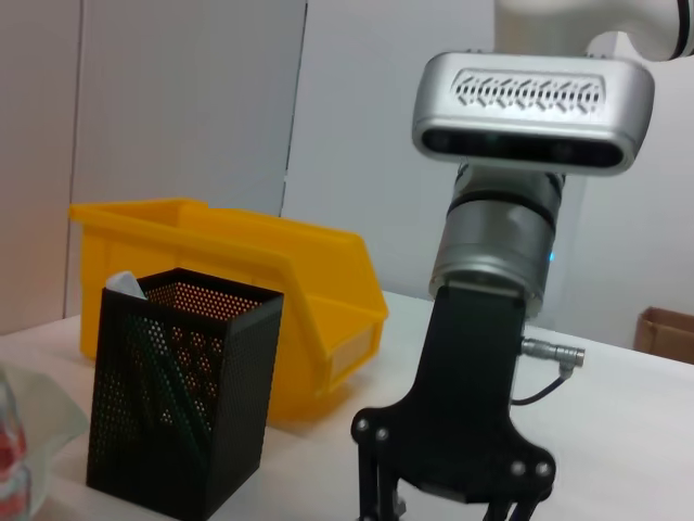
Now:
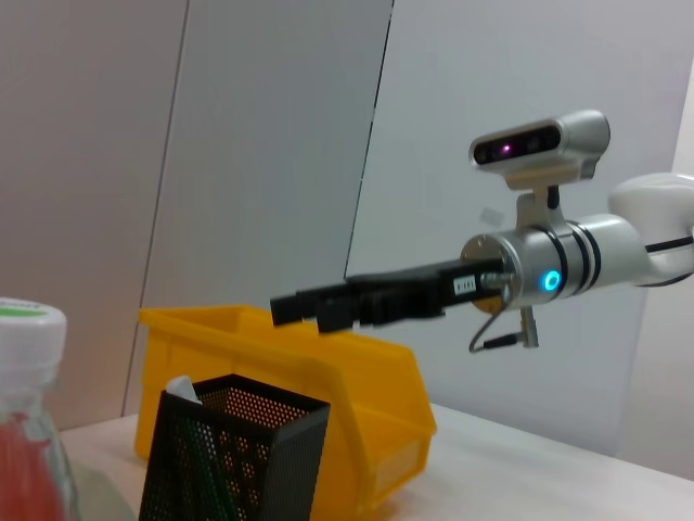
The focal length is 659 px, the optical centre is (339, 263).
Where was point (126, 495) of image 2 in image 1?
[74, 396]
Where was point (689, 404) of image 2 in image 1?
[617, 278]
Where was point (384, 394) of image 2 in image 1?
[335, 282]
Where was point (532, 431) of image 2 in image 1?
hidden
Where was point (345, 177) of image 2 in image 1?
[283, 58]
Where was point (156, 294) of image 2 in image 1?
[87, 189]
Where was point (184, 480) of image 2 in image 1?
[136, 377]
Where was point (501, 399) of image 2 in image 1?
hidden
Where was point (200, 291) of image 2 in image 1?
[135, 185]
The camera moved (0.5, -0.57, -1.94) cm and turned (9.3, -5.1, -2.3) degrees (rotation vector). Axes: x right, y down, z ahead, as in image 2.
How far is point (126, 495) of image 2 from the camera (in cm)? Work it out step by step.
Same point in image 1: (74, 396)
Lens distortion: small
Without the rotation = (74, 396) rotated by (-9.3, 5.1, 2.3) degrees = (122, 496)
Shift in x = 122 − 126 = -4 px, too small to triangulate
Depth by eye ≈ 47.0 cm
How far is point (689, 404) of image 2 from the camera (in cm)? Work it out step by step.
Same point in image 1: (617, 278)
Lens distortion: small
Without the rotation = (617, 278) rotated by (-9.3, 5.1, 2.3) degrees = (692, 403)
Shift in x = 692 − 689 = 3 px, too small to triangulate
Depth by eye ≈ 238.1 cm
